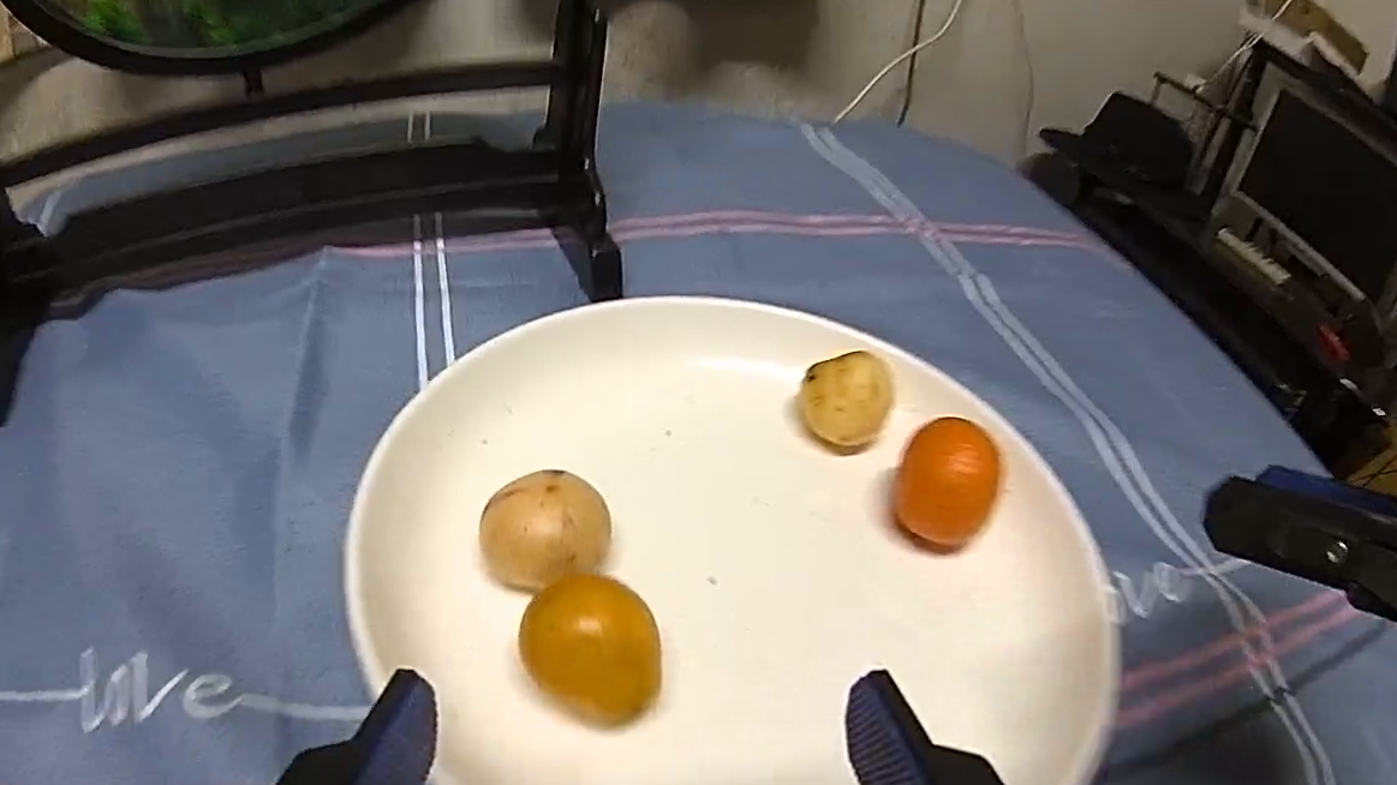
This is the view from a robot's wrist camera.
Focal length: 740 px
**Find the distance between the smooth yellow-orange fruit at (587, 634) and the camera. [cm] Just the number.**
18.5

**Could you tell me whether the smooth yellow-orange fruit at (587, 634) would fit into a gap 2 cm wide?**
No

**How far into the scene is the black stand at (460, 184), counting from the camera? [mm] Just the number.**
368

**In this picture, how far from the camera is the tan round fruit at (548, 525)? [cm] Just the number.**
22.0

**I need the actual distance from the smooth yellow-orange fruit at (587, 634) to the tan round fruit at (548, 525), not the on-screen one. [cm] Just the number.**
4.6

